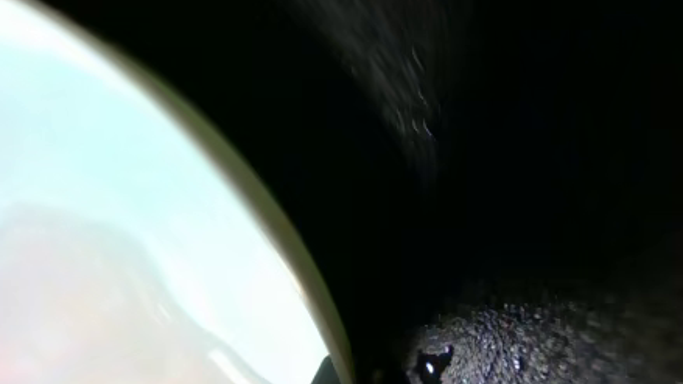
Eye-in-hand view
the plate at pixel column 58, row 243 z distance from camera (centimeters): 11.5
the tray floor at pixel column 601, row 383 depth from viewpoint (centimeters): 9.9
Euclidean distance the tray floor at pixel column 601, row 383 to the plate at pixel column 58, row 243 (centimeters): 12.1
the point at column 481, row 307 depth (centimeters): 10.1
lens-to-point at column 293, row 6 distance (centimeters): 9.2
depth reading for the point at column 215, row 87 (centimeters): 10.0
